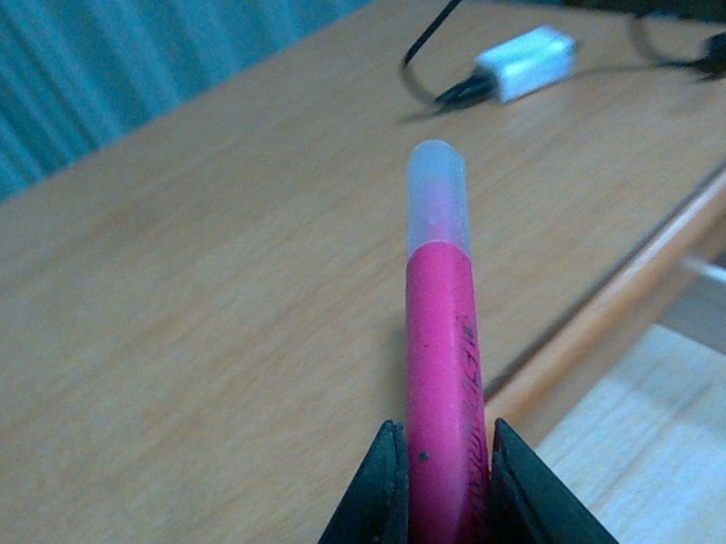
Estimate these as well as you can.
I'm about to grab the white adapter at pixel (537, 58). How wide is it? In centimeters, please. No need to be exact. ~3 cm
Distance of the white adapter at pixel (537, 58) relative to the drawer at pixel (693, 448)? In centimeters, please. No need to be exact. ~26 cm
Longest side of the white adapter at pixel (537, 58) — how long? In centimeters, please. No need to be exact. ~5 cm
